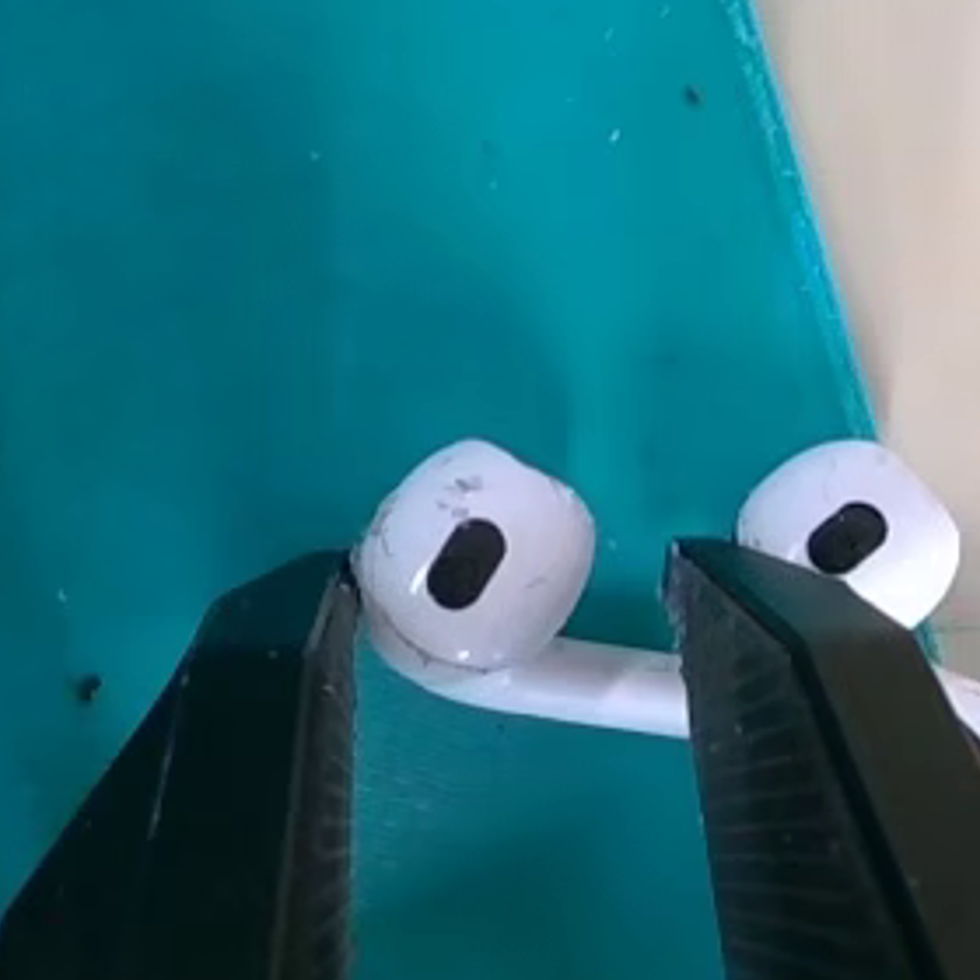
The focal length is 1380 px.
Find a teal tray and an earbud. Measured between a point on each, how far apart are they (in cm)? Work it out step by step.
Teal tray: at (36, 162), depth ≈ 10.2 cm
Earbud: at (477, 558), depth ≈ 9.5 cm
Difference across the image ≈ 4.4 cm
Depth difference = 10.2 − 9.5 = 0.7 cm
Distance = √(difference across the image² + depth difference²) = √(4.4² + 0.7²) = 4.5 cm
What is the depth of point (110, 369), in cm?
10.5
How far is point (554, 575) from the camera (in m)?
0.10
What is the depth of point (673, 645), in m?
0.12
